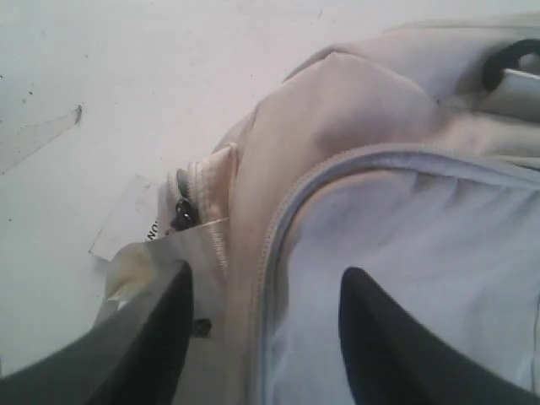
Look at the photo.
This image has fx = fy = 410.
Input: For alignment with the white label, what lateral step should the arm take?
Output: 10.1 centimeters to the left
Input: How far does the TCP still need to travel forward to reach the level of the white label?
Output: roughly 18.5 centimeters
